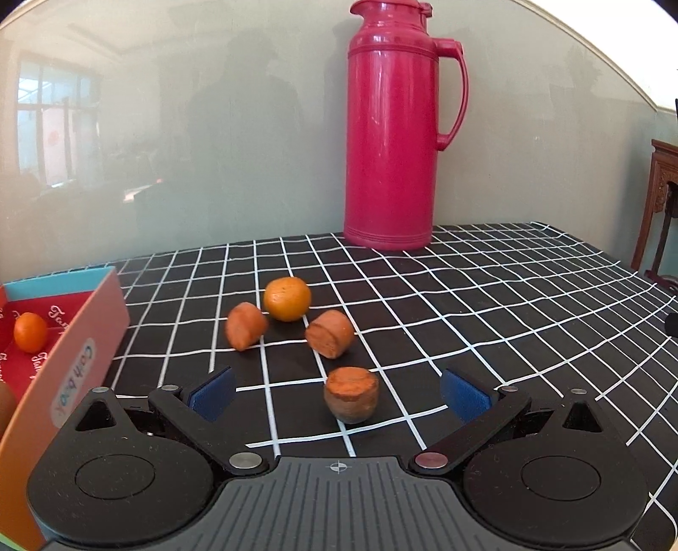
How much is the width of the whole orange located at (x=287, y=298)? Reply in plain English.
It measures about 0.040 m.
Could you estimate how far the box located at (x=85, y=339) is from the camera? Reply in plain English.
I'd estimate 0.164 m.
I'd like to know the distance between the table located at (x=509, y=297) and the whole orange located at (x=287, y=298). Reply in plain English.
Just about 0.235 m.
